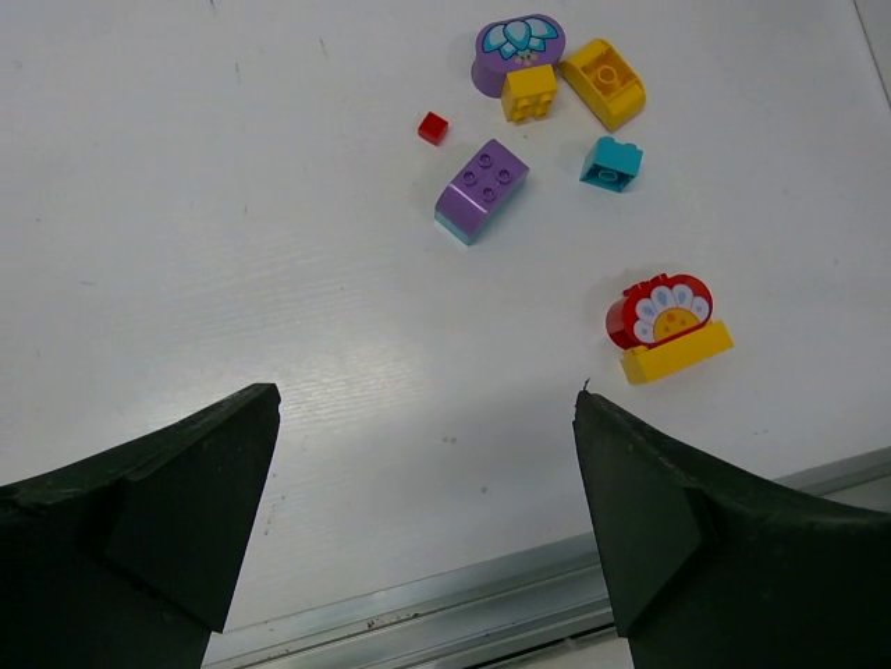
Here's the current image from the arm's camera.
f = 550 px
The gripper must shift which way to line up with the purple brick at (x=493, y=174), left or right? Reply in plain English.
To center on the purple brick at (x=493, y=174), the arm must translate right.
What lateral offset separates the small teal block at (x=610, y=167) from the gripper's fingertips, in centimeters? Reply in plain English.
Taken left-right from the claw, the small teal block at (x=610, y=167) is located 11.4 centimeters to the right.
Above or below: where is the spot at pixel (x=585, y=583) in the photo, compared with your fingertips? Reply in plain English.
The spot at pixel (x=585, y=583) appears below the fingertips in the photo.
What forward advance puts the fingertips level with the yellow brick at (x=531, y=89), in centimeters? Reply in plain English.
The gripper's remaining advance to be level with the yellow brick at (x=531, y=89) is 28.0 centimeters.
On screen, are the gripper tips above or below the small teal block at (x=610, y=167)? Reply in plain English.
In the photo, the gripper tips are below the small teal block at (x=610, y=167).
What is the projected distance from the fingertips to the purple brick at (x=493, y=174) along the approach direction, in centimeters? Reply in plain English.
The remaining forward travel before the fingers are even with the purple brick at (x=493, y=174) is 22.1 centimeters.
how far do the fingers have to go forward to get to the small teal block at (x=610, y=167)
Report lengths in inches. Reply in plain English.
The along-axis distance from the fingertips to the small teal block at (x=610, y=167) works out to 9.4 inches.
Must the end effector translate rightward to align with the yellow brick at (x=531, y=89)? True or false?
True.
